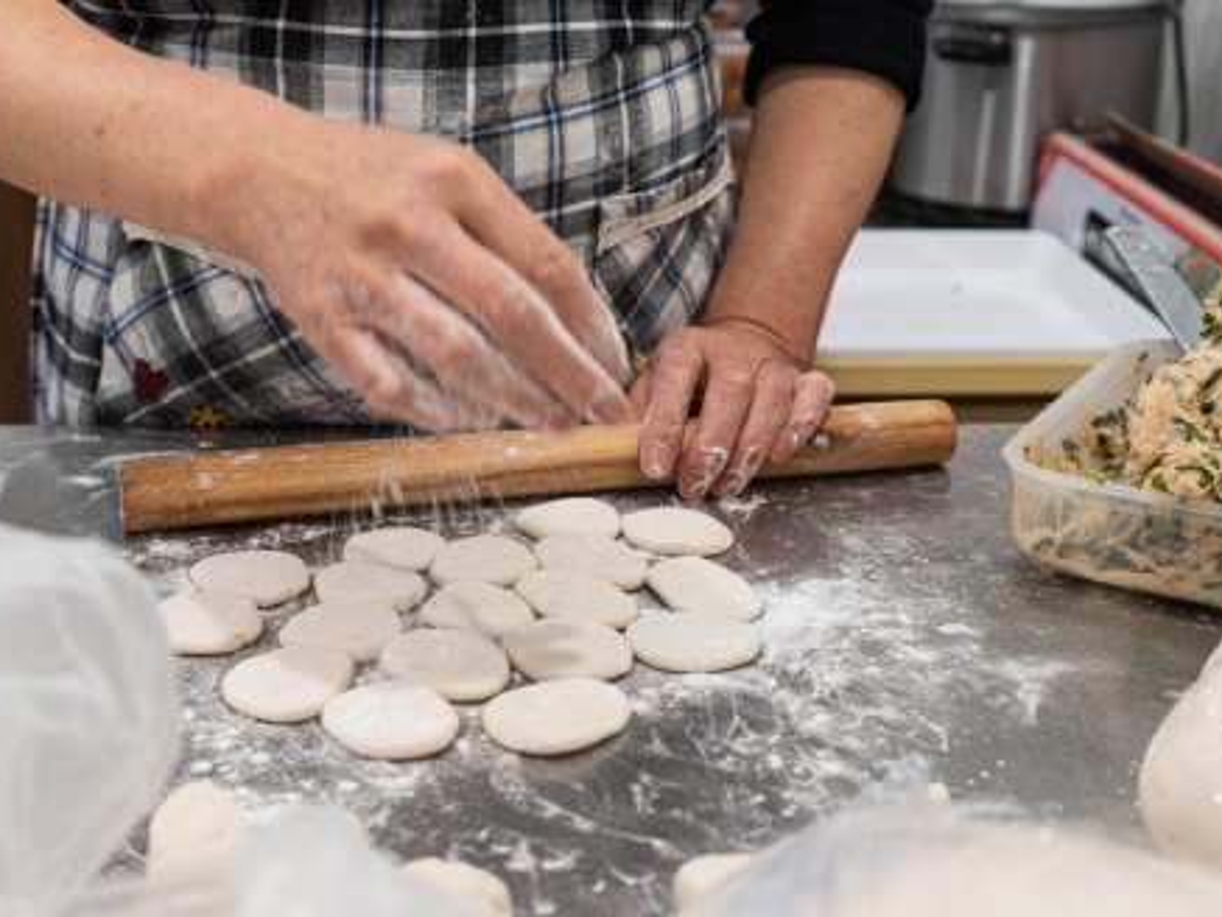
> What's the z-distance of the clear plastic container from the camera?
It's 991 mm away.
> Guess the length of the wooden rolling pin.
Somewhere around 356 mm.
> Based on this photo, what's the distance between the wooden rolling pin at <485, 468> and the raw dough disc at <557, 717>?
188 mm
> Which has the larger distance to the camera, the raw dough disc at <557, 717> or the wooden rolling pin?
The wooden rolling pin, it's more distant.
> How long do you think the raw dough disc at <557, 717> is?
My estimate is 54 mm.
